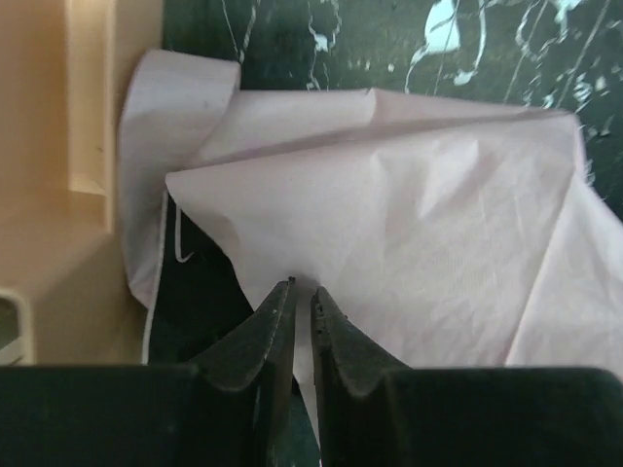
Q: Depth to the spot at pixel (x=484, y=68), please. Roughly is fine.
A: 7 inches.
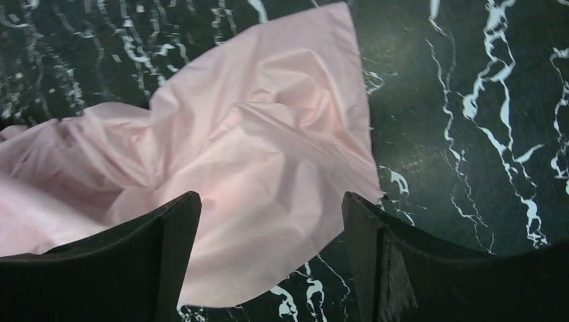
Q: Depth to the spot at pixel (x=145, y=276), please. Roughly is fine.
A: 4 inches.
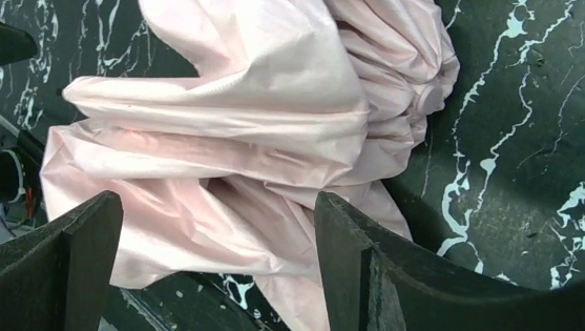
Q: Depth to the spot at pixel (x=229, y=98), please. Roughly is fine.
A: 7 inches.
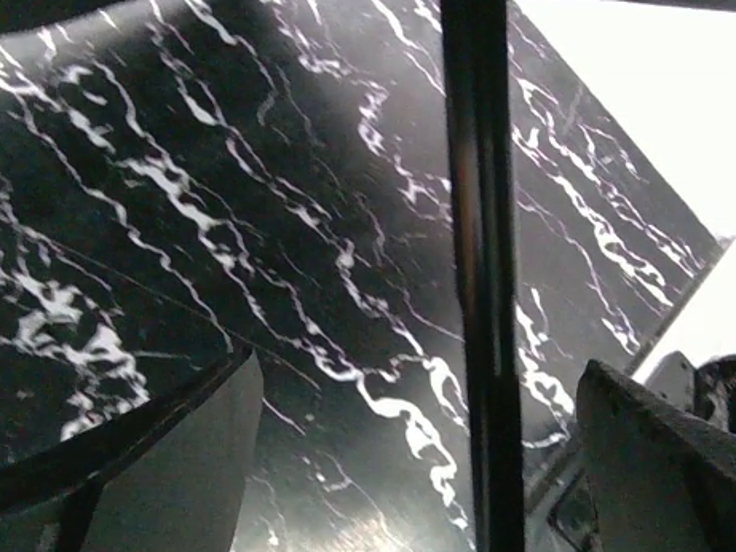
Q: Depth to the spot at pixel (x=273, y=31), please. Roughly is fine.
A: 21 inches.
